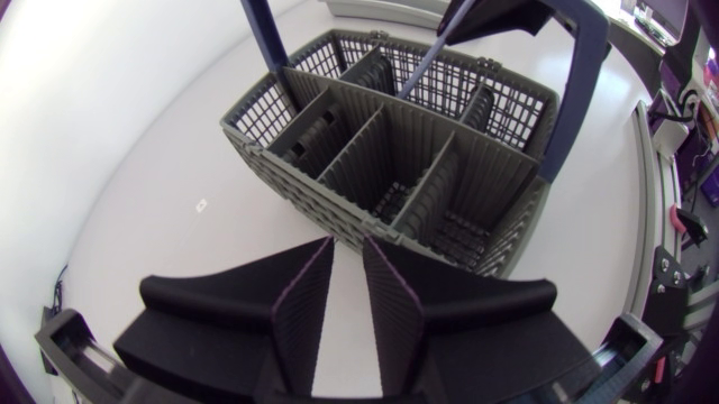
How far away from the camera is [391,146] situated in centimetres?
21.0

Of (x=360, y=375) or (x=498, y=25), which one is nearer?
(x=498, y=25)

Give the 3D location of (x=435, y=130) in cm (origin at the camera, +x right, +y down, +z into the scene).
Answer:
(6.0, -3.7, 16.9)

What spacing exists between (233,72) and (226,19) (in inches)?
8.04

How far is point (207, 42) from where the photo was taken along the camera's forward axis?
505 mm

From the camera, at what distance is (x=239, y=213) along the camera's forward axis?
0.920 ft

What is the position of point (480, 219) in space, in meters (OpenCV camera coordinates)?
(0.115, 0.032, 0.200)

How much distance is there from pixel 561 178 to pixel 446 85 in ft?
0.551

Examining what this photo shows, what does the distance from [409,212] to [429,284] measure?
92 millimetres

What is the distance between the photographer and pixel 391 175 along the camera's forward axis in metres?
0.236

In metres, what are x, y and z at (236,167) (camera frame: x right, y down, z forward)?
(-0.152, -0.021, 0.320)

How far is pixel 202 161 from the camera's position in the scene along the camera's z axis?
34.8 cm

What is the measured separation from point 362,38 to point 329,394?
1.099 ft

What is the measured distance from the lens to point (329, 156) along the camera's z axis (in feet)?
0.751

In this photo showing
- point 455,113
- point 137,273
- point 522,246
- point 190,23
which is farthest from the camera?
point 190,23

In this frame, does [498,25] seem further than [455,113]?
No

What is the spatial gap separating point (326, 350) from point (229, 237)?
0.165 metres

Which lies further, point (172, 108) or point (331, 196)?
point (172, 108)

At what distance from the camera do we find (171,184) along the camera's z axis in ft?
1.123

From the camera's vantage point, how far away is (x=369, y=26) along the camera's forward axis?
1.459 ft

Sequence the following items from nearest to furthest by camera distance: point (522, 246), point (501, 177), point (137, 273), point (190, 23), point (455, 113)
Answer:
point (522, 246) < point (501, 177) < point (455, 113) < point (137, 273) < point (190, 23)

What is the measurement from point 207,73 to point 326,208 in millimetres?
574

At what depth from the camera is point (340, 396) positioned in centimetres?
16.2
